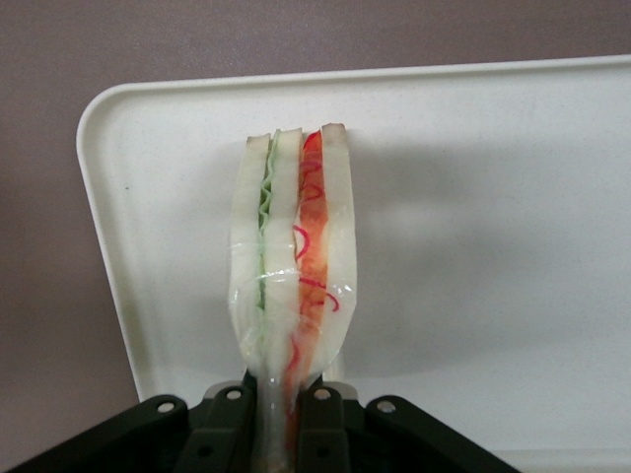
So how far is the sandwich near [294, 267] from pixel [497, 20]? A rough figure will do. Approximately 155 millimetres.
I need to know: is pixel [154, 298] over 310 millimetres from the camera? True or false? False.
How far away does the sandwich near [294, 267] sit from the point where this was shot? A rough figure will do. Approximately 144 millimetres.
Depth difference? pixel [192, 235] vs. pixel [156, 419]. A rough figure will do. Approximately 117 millimetres.
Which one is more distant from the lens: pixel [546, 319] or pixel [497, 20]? Pixel [546, 319].
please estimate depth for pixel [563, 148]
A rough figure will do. Approximately 200 millimetres.
